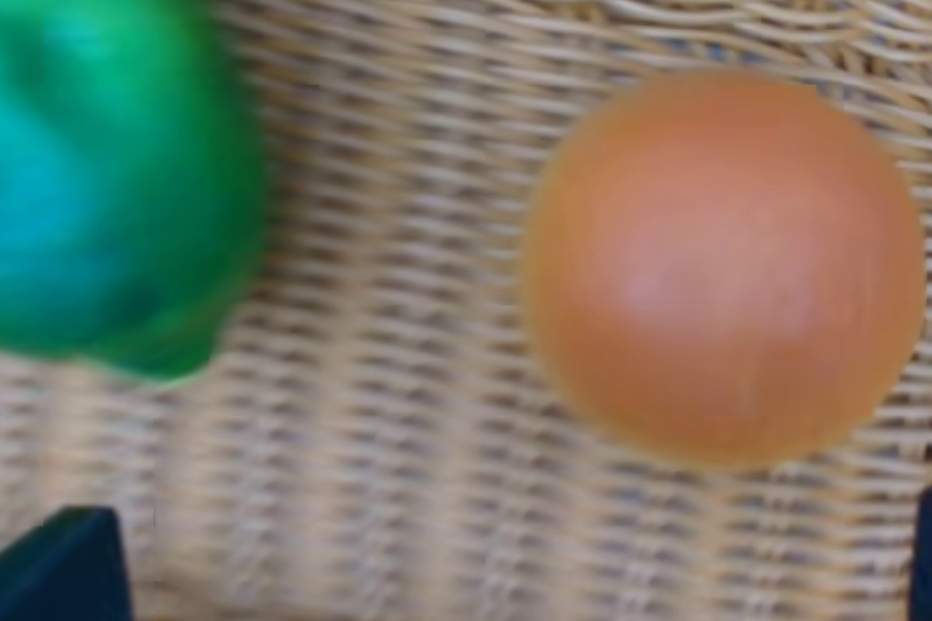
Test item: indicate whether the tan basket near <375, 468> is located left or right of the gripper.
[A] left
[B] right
A
